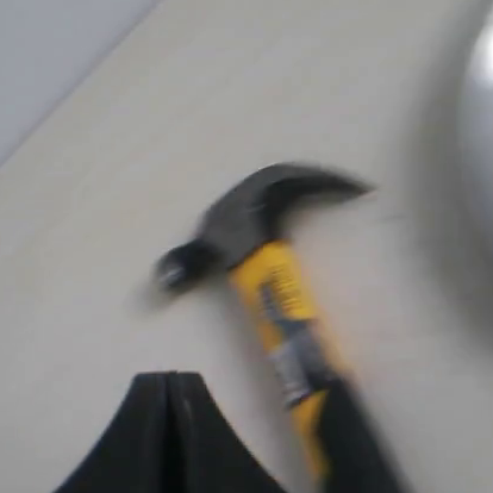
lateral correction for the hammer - 3 cm right
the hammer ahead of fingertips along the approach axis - 15 cm
